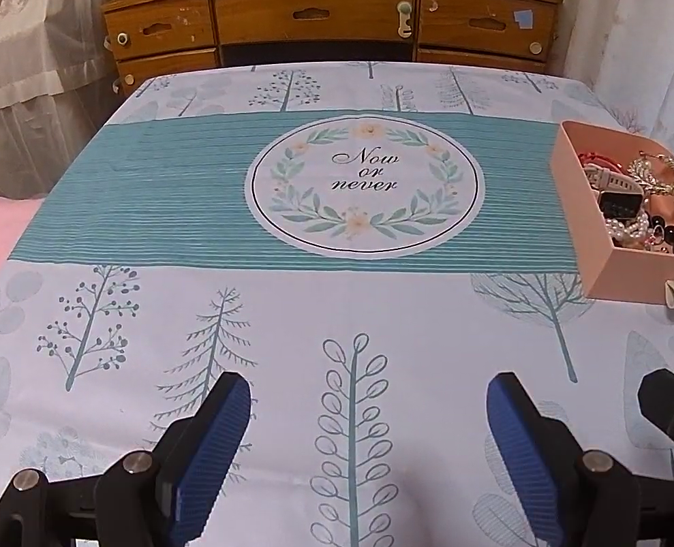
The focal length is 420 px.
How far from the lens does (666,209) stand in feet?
1.01

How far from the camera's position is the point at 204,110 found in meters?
0.45

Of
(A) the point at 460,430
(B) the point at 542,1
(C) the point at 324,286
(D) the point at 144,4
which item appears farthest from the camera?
(D) the point at 144,4

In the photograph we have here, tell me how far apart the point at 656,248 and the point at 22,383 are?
1.643 ft

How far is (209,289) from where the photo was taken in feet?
0.90

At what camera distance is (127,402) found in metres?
0.22

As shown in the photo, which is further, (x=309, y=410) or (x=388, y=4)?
(x=388, y=4)

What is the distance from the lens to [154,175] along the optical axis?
1.209 feet

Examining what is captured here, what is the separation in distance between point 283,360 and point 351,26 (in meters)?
0.90

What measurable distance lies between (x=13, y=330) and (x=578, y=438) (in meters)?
0.40

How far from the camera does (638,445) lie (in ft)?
0.59

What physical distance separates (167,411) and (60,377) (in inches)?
3.53

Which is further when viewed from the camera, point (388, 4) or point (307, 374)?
point (388, 4)

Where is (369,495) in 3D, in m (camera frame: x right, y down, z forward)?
(0.014, 0.109, 0.184)

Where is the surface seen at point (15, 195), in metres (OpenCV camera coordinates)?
(-1.237, -0.283, 1.228)

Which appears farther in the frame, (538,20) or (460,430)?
(538,20)

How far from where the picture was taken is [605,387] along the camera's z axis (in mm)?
207

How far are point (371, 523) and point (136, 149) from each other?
0.42 metres

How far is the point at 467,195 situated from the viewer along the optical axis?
0.33 metres

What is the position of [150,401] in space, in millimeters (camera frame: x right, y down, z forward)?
(-110, 75, 220)

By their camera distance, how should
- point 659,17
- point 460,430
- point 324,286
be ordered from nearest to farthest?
1. point 460,430
2. point 324,286
3. point 659,17

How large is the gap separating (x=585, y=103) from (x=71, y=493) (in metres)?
0.61

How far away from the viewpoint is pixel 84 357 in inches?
9.45
